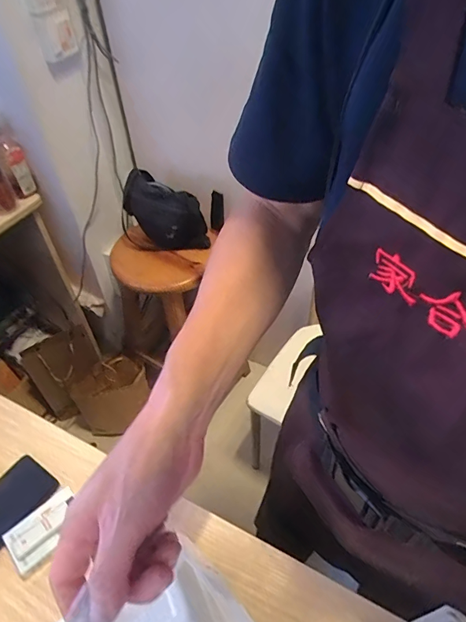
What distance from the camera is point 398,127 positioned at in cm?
21.4

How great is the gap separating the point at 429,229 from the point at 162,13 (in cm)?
114.8

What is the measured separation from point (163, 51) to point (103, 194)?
1.374 ft

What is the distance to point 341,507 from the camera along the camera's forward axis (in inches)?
15.85

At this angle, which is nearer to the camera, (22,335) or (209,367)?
(209,367)

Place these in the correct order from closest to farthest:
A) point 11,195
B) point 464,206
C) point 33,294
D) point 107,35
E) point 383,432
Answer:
point 464,206 < point 383,432 < point 107,35 < point 11,195 < point 33,294

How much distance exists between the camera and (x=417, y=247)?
0.233 meters

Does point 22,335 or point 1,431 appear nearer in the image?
point 1,431

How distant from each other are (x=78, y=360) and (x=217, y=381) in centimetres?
109.3

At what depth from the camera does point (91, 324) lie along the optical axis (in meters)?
1.295

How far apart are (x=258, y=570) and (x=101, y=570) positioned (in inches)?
12.06

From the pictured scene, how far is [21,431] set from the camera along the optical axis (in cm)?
60.7

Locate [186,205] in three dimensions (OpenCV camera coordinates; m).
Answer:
(-0.106, -0.240, 0.951)

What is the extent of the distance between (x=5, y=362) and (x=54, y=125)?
31.08 inches

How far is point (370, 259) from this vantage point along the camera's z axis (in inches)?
10.71

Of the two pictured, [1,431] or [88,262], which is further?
[88,262]

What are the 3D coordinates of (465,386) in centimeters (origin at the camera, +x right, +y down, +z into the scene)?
(13.7, 4.5, 24.7)

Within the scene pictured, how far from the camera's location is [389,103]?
8.39 inches

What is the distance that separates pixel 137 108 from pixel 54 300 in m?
0.701

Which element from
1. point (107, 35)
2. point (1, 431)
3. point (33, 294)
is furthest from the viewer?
point (33, 294)

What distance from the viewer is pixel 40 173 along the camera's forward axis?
3.534 ft

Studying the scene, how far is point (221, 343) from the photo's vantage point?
1.111 feet

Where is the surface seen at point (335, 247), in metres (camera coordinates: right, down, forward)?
(0.073, -0.045, 0.297)
